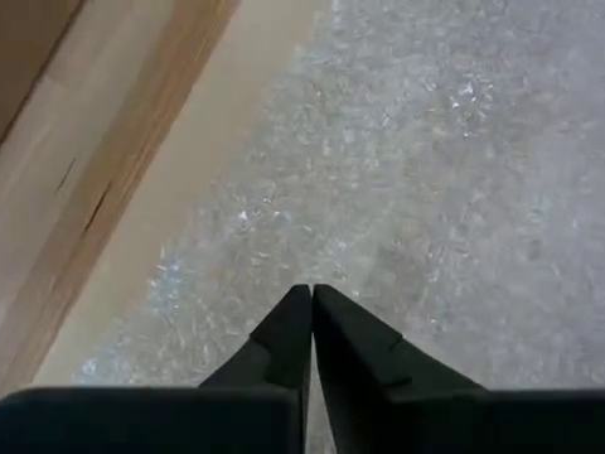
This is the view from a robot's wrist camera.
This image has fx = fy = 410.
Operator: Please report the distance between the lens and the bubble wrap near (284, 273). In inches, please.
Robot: The bubble wrap near (284, 273) sits 5.8 inches from the camera.
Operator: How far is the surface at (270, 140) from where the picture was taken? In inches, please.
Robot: Along the camera's viewing axis, the surface at (270, 140) is 6.5 inches out.
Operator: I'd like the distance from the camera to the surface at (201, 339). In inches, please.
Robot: Relative to the camera, the surface at (201, 339) sits at a depth of 5.5 inches.
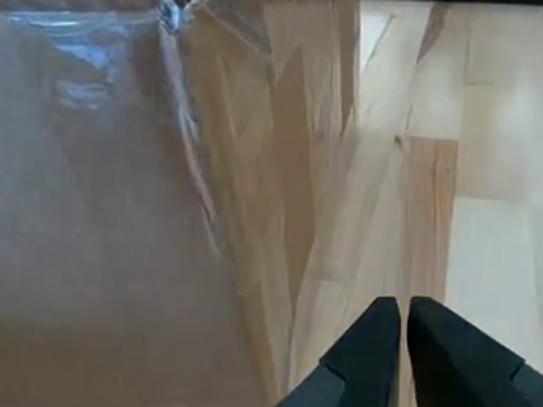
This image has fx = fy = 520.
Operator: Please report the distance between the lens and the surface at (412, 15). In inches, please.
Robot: The surface at (412, 15) sits 24.0 inches from the camera.
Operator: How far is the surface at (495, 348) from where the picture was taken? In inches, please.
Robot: Along the camera's viewing axis, the surface at (495, 348) is 2.9 inches out.
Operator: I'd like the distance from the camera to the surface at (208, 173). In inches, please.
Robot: Relative to the camera, the surface at (208, 173) sits at a depth of 4.8 inches.
